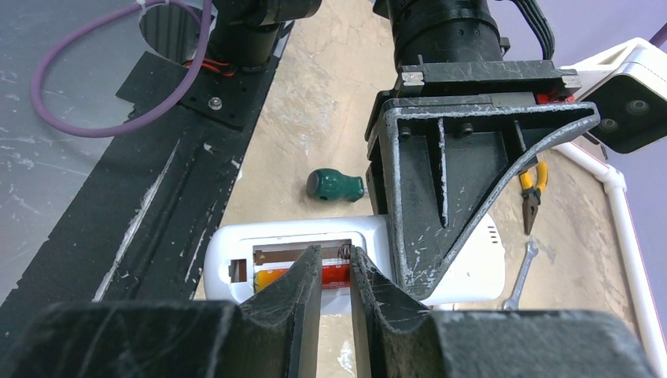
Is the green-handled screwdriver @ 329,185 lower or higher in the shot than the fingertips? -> higher
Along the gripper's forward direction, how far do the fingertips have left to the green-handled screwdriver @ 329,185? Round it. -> 15 centimeters
